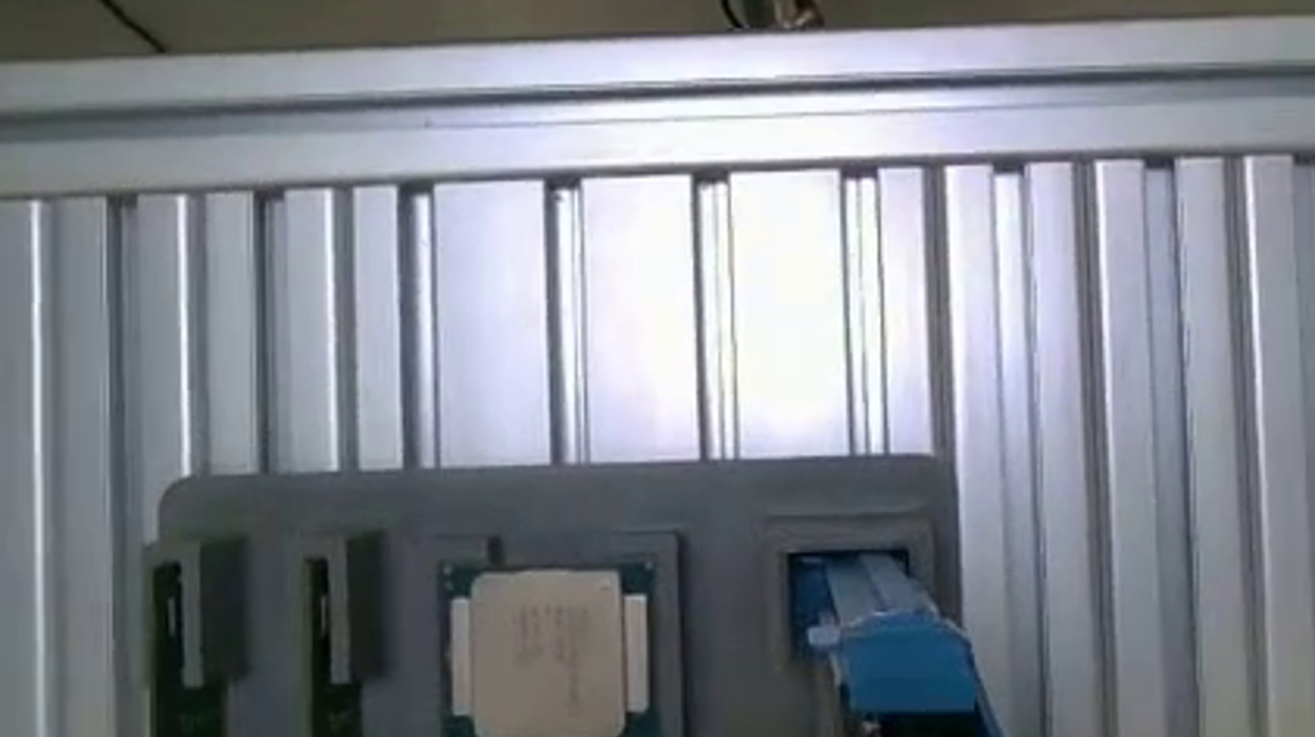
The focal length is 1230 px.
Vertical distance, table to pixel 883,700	16 cm
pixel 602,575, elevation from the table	2 cm
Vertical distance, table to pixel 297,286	0 cm
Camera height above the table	32 cm
